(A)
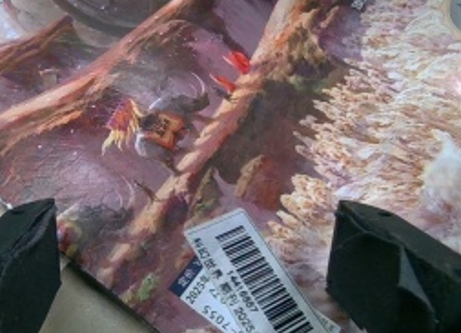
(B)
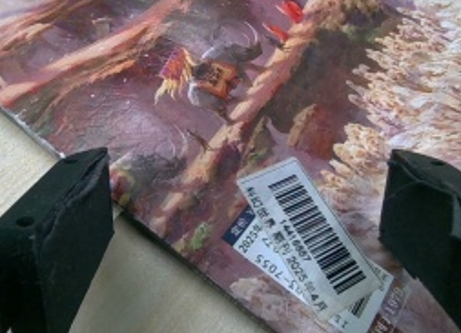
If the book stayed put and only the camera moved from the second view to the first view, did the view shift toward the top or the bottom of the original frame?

The top.

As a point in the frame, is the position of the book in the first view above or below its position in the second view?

Below.

